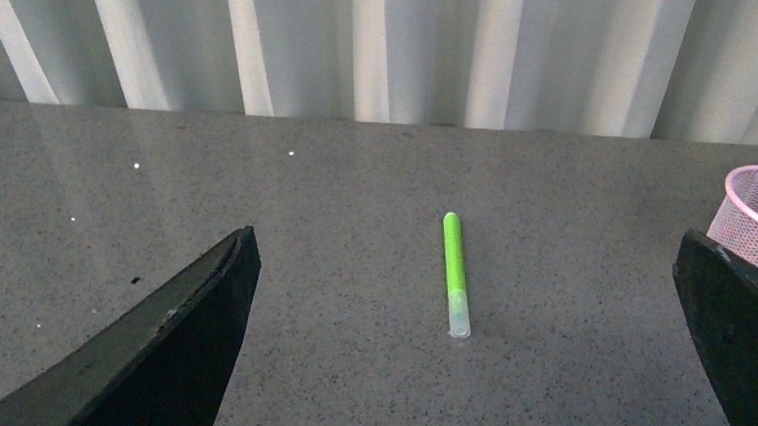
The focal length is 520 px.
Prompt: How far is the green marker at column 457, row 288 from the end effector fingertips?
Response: That's about 0.341 m.

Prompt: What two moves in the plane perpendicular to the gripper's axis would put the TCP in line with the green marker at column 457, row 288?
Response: It's 0.026 m to the right and 0.249 m down in the gripper's frame.

